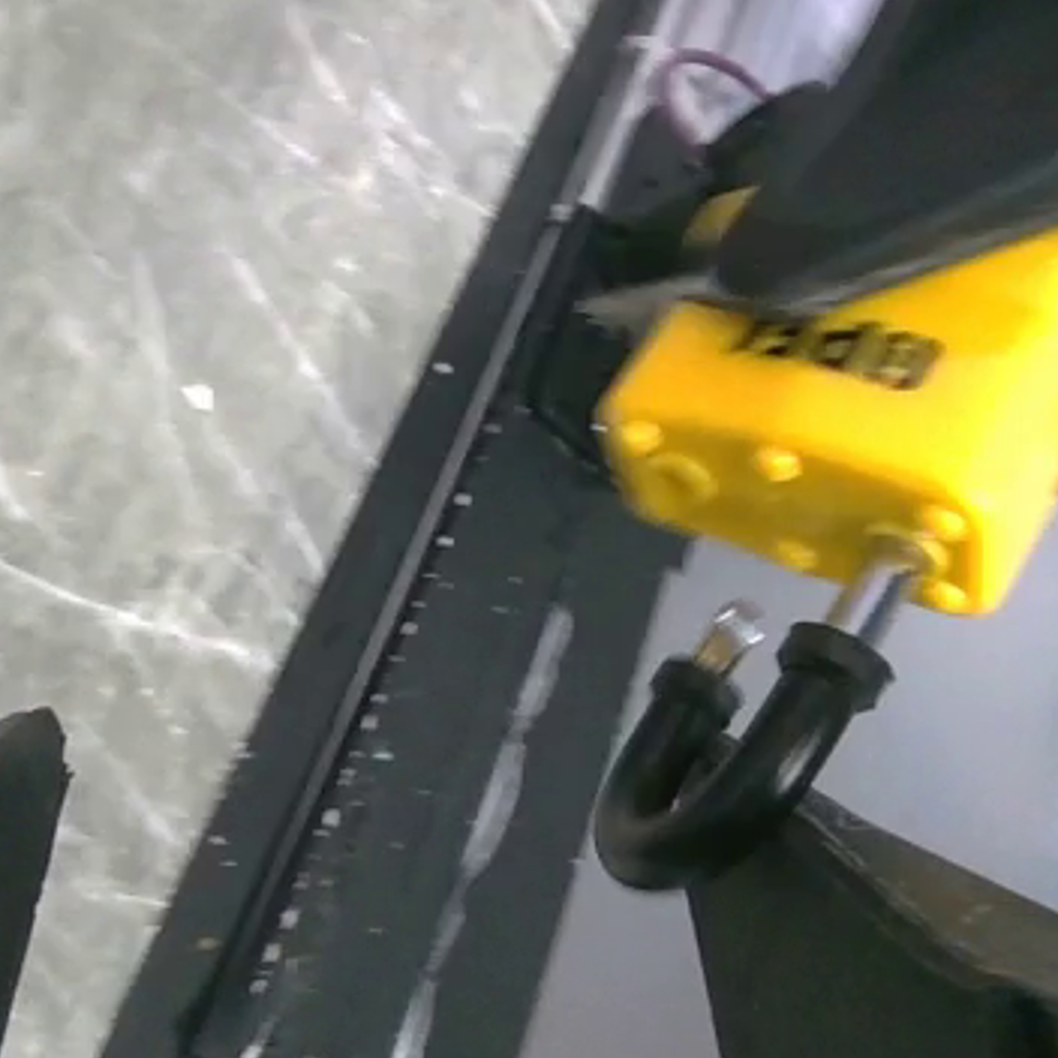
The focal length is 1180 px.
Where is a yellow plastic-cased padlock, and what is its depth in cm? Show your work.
Pixel: (930, 413)
Edge pixels: (872, 297), (935, 609)
Span in the image = sqrt((935 - 872)^2 + (609 - 297)^2) = 318 px
Real span: about 3.3 cm
Depth = focal length * real span / span in the image = 1180 * 3.3 / 318 = 12.2 cm
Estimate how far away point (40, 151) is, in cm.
40.1
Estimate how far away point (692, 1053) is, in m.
0.507
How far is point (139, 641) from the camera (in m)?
0.395
